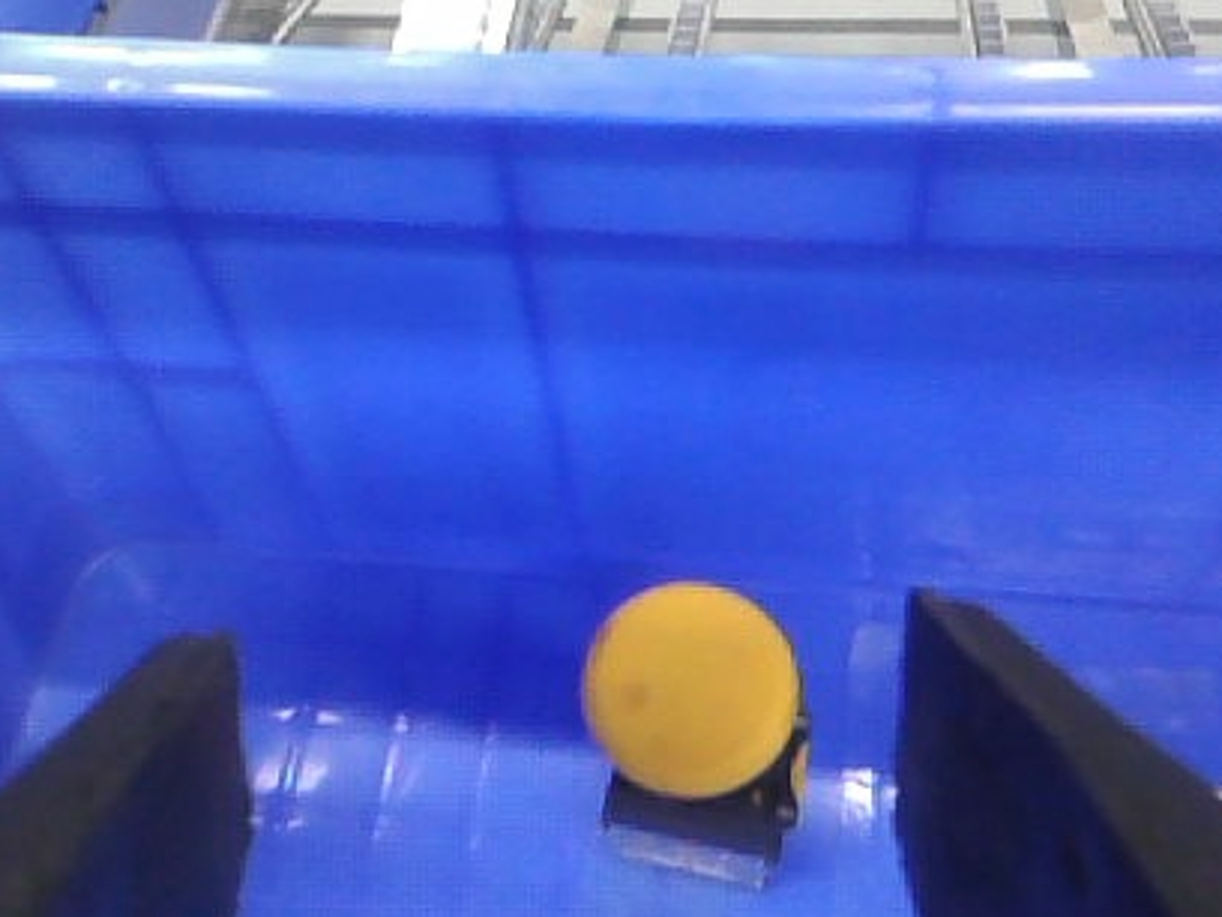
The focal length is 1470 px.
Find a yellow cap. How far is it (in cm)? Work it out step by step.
Position in the image: (690, 684)
Endpoints: (614, 613), (767, 766)
Size in pixels = √((767 − 614)² + (766 − 613)²) = 216 px
Actual size ≈ 3.8 cm
Depth = focal length × actual size / size in pixels = 1470 × 3.8 / 216 = 25.9 cm
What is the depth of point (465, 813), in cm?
33.0
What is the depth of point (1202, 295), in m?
0.252
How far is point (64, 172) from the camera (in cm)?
26.9
